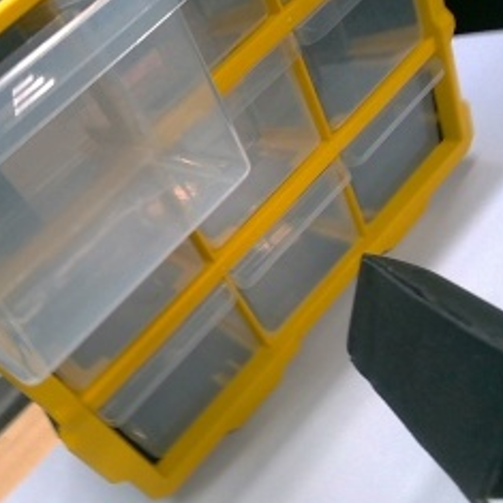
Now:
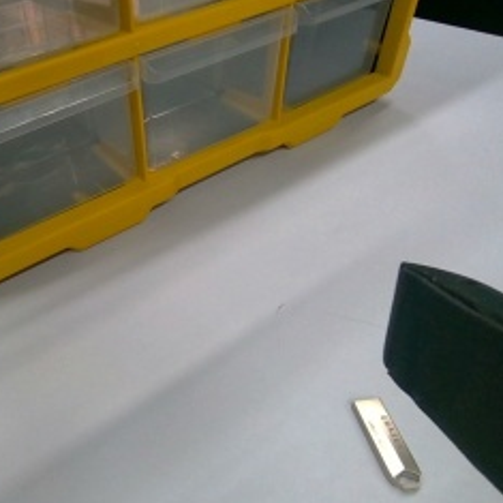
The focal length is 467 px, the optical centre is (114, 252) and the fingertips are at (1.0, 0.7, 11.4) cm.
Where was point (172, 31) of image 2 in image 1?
[246, 241]
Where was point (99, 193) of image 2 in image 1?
[235, 371]
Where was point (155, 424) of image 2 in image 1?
out of view
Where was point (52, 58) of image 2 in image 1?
[168, 311]
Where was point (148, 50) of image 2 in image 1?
[234, 266]
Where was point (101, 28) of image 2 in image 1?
[191, 271]
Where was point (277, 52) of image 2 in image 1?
[341, 191]
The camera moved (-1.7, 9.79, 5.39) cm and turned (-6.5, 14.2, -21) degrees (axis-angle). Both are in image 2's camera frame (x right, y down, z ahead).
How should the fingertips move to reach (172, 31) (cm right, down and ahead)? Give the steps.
Match in image 1: (246, 241)
Lens distortion: small
Without the rotation = (246, 241) rotated by (6.5, -14.2, 21) degrees = (134, 216)
Disparity in y = 216 - 31 = 185 px
Pixels from centre = 216 - 252 = -36 px
Depth = (focal length * move down - pixels from centre * move ahead) / disparity = (467 * 9.79 - (-36) * 5.39) / 185 = (4571.93 - (-194.04)) / 185 = 4765.97 / 185 = 25.8 cm
Right of the camera = (x - centre x) * depth / focal length = (172 - 114) * 25.8 / 467 = 3.2 cm
Down from the camera = (y - centre y) * depth / focal length = (31 - 252) * 25.8 / 467 = -12.2 cm
Offset = (right, down, depth) - fingertips = (3.2, -12.2, 25.8) - (1.0, 0.7, 11.4) = (2.2, -12.9, 14.4) cm
Between the fingers? no
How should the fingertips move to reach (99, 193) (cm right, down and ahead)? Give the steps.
Match in image 1: (235, 371)
Lens distortion: small
Without the rotation = (235, 371) rotated by (6.5, -14.2, 21) degrees = (79, 328)
Disparity in y = 328 - 193 = 135 px
Pixels from centre = 328 - 252 = 76 px
Depth = (focal length * move down - pixels from centre * move ahead) / disparity = (467 * 9.79 - 76 * 5.39) / 135 = (4571.93 - 409.64) / 135 = 4162.29 / 135 = 30.8 cm
Right of the camera = (x - centre x) * depth / focal length = (99 - 114) * 30.8 / 467 = -1.0 cm
Down from the camera = (y - centre y) * depth / focal length = (193 - 252) * 30.8 / 467 = -3.9 cm
Offset = (right, down, depth) - fingertips = (-1.0, -3.9, 30.8) - (1.0, 0.7, 11.4) = (-2.0, -4.6, 19.4) cm
Between the fingers? no
